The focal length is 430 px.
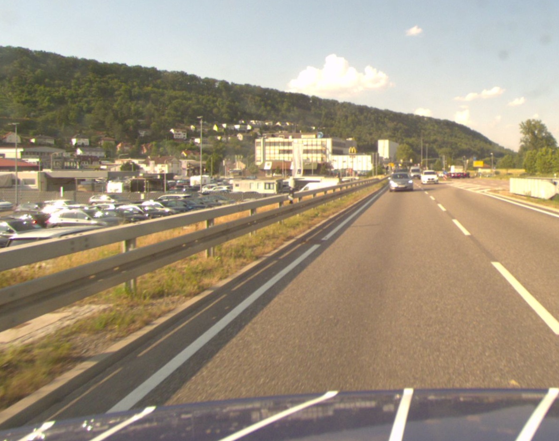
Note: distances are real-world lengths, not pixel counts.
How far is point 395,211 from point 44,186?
67.8 meters

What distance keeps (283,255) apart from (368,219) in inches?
244

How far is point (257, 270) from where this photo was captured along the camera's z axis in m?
7.58

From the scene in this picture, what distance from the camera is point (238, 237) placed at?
809 cm

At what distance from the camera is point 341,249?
9.25 metres

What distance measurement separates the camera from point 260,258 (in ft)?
27.3

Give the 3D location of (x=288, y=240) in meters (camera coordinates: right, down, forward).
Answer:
(0.31, 0.44, 10.10)

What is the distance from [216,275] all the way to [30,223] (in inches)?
1000

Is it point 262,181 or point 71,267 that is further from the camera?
point 262,181

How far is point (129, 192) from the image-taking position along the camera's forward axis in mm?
62802

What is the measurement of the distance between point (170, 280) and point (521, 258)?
20.4ft

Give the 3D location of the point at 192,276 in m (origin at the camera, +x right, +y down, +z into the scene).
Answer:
(-1.16, 0.81, 7.27)

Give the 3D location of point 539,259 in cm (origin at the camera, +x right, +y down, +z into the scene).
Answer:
(502, 85, 748)

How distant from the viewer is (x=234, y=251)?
8822 mm

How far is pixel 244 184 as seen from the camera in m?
74.3

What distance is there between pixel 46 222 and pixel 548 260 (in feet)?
112

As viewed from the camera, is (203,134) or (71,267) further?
(203,134)

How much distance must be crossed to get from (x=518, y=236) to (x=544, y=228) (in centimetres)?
183

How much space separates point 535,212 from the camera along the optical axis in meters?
14.5

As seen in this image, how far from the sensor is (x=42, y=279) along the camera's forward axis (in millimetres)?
4569

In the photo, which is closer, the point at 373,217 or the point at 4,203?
the point at 373,217

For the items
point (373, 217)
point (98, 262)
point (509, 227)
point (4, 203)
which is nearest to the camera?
point (98, 262)

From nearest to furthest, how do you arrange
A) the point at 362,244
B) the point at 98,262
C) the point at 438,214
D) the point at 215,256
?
the point at 98,262 < the point at 215,256 < the point at 362,244 < the point at 438,214
